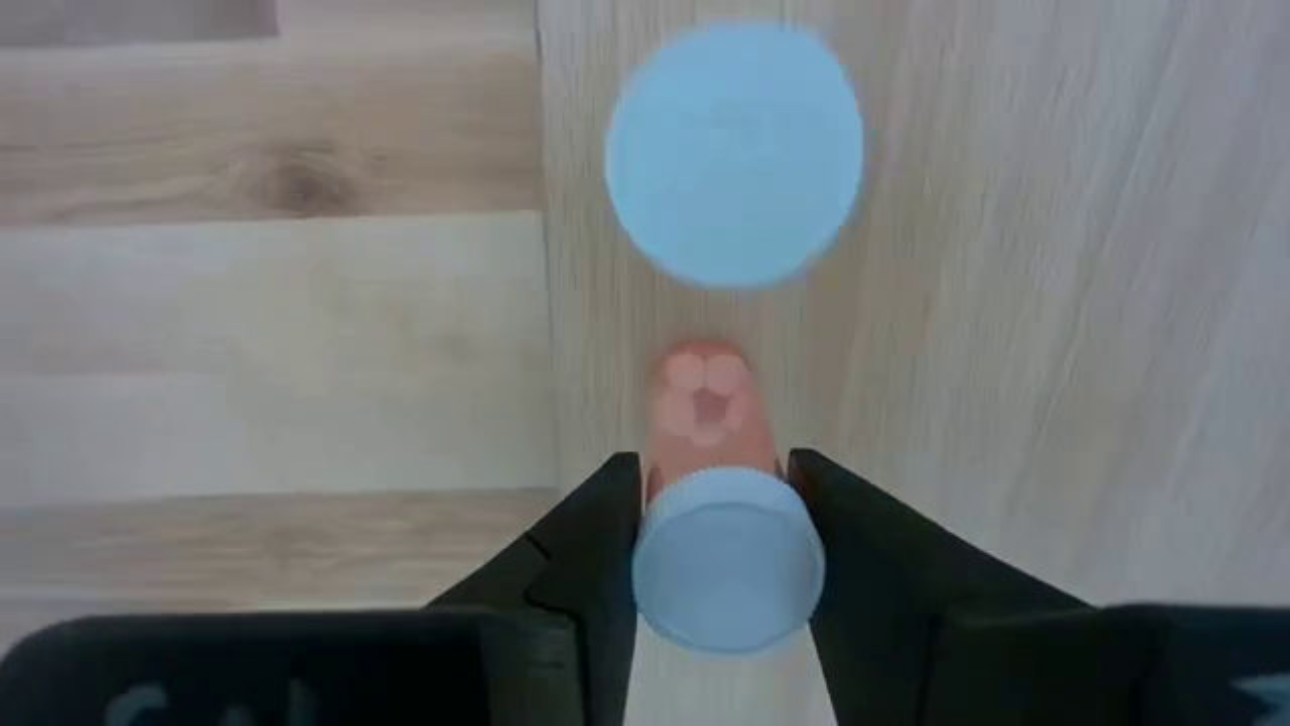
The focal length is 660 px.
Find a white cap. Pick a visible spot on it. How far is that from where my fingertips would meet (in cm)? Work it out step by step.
Where the fingertips would meet: pixel (712, 484), depth ≈ 11.0 cm
White cap: pixel (728, 563), depth ≈ 8.1 cm
Forward = object depth − fingertip depth = 8.1 − 11.0 = -2.9 cm
Right of the fingertips ≈ 0.0 cm
Down from the fingertips ≈ 0.5 cm
Distance = √(forward² + right² + down²) = √((-2.9)² + 0.0² + 0.5²) = 2.9 cm
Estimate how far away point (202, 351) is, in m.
0.190
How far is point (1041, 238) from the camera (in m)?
0.126
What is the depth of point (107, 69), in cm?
16.0
